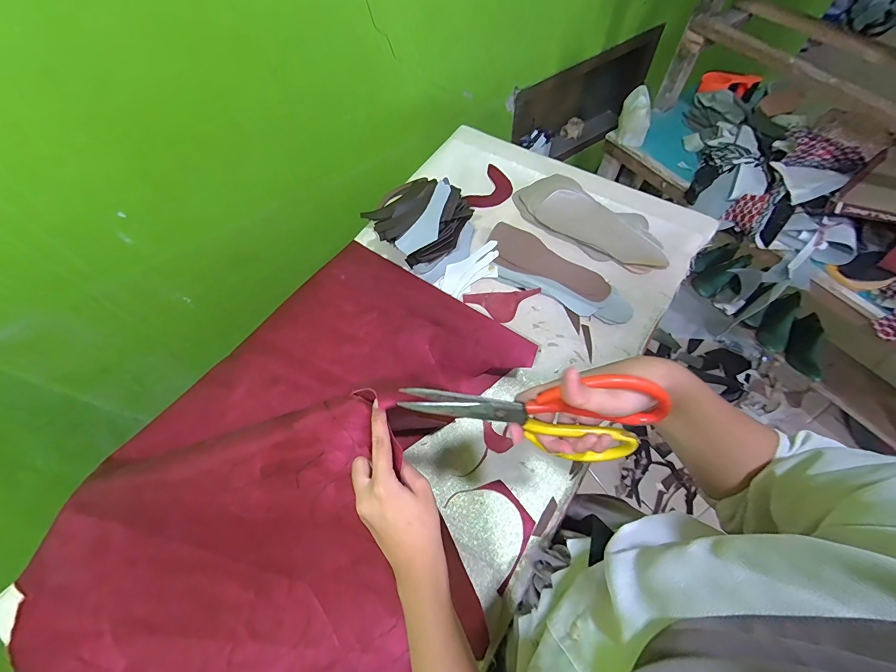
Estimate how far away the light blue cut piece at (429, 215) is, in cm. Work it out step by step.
Edge pixels: (450, 184), (402, 252)
True size ≈ 15.2 cm
Size in the image = √((450 - 402)² + (252 - 184)²) = 83 px
Focal length ≈ 390 px
Depth = focal length × true size / size in the image = 390 × 15.2 / 83 = 71.4 cm
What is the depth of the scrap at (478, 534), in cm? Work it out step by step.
Edge pixels: (454, 493), (502, 595)
True size ≈ 16.1 cm
Size in the image = √((502 - 454)² + (595 - 493)²) = 113 px
Depth = focal length × true size / size in the image = 390 × 16.1 / 113 = 55.6 cm
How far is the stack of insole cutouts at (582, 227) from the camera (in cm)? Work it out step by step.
Edge pixels: (518, 189), (669, 264)
True size ≈ 34.0 cm
Size in the image = √((669 - 518)² + (264 - 189)²) = 169 px
Depth = focal length × true size / size in the image = 390 × 34.0 / 169 = 78.5 cm
